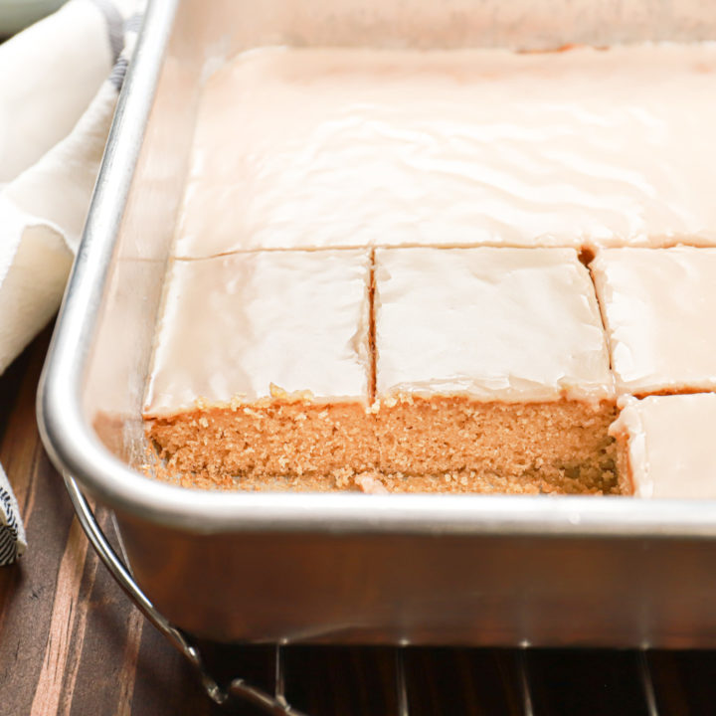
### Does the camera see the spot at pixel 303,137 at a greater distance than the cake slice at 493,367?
yes

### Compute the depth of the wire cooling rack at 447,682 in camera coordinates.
About 29.7 cm.

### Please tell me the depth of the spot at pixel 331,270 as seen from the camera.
Close to 31.4 cm.

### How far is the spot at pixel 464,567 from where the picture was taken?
The camera is 24.2 cm from the spot at pixel 464,567.

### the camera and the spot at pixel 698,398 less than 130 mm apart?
no

